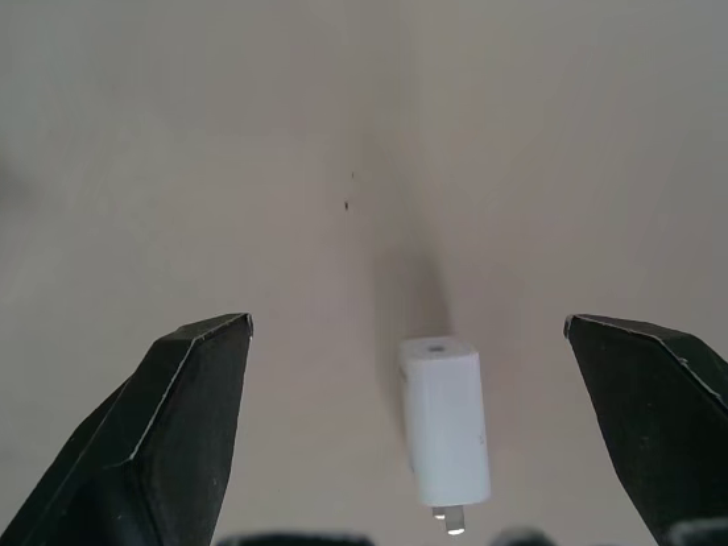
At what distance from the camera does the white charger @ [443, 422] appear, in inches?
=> 5.7
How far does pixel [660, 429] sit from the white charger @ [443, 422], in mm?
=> 75
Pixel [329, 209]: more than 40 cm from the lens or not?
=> Nope
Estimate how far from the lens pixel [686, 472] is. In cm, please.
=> 6.9
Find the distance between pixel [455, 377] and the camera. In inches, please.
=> 5.7
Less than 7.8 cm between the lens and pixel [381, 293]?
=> Nope
